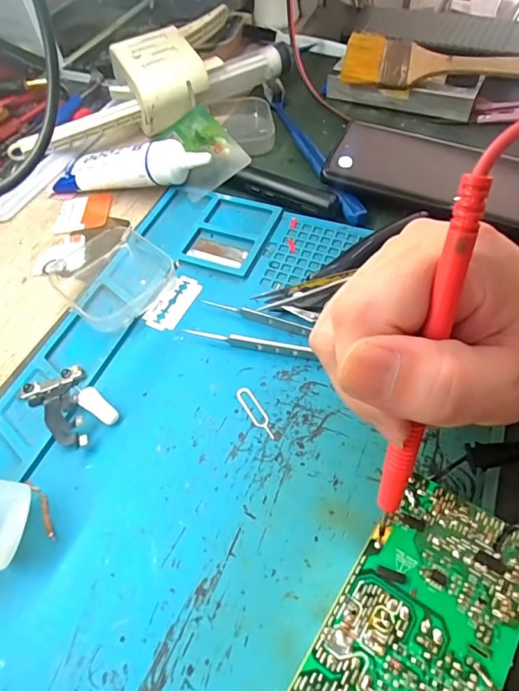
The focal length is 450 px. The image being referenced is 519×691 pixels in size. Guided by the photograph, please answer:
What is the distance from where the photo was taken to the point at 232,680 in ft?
0.56

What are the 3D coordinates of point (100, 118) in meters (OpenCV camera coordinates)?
(-0.127, -0.181, 0.360)

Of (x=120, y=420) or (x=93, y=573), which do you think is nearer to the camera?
(x=93, y=573)

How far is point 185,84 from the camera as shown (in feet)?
1.18

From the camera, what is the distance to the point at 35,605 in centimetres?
19.0

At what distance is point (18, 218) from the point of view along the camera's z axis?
342 millimetres

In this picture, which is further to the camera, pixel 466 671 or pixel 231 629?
pixel 231 629

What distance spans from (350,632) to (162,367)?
15.6cm

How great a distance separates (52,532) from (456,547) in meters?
0.17

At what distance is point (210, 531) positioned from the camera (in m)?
0.20

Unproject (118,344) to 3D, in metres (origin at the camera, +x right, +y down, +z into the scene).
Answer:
(-0.082, -0.001, 0.261)

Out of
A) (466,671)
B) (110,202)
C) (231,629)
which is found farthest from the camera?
(110,202)

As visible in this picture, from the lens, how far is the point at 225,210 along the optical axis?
0.33 metres

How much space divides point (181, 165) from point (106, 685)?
0.975 feet

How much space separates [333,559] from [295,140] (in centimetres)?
31.0

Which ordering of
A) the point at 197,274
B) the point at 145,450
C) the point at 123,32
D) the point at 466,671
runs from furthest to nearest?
1. the point at 123,32
2. the point at 197,274
3. the point at 145,450
4. the point at 466,671

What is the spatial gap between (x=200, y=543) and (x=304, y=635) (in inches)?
2.20

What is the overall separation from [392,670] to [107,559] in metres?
0.12

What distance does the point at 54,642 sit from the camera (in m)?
0.18

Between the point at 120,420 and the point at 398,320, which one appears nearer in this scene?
the point at 398,320

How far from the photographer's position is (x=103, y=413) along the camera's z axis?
9.20 inches

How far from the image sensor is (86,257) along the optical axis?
1.003 feet

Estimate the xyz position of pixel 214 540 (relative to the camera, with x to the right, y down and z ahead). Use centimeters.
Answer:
(-2.0, 8.7, 20.1)
